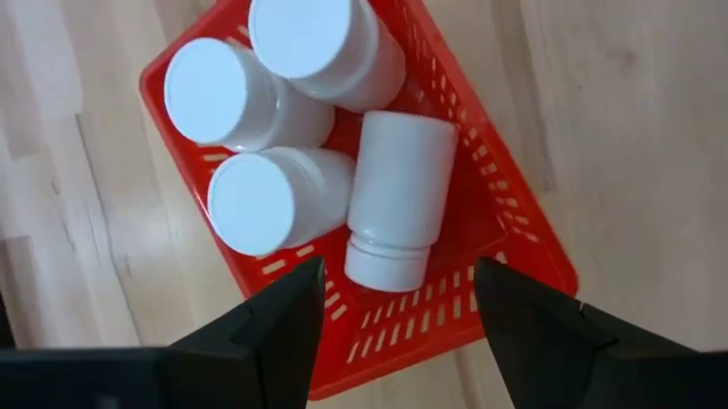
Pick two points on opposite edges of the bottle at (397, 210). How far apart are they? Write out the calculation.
Physical span ≈ 6.8 cm
Edges: (384, 289), (413, 114)
Span in pixels = √((413 − 384)² + (289 − 114)²) = 177 px
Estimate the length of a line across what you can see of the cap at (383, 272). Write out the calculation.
Physical span ≈ 1.8 cm
Edges: (380, 290), (388, 247)
Span in pixels = √((388 − 380)² + (290 − 247)²) = 44 px
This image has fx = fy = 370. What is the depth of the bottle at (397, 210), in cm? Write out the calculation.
Distance from the camera = focal length × physical span / span in pixels = 370 × 6.8 / 177 = 14.2 cm
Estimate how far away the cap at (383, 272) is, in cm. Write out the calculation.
Distance from the camera = focal length × physical span / span in pixels = 370 × 1.8 / 44 = 15.1 cm
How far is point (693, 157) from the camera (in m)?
0.16
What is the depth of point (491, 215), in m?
0.17
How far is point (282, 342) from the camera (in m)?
0.07
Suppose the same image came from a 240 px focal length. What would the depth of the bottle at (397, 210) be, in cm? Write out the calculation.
Distance from the camera = focal length × physical span / span in pixels = 240 × 6.8 / 177 = 9.2 cm
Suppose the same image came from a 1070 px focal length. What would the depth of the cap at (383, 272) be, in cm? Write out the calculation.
Distance from the camera = focal length × physical span / span in pixels = 1070 × 1.8 / 44 = 43.8 cm
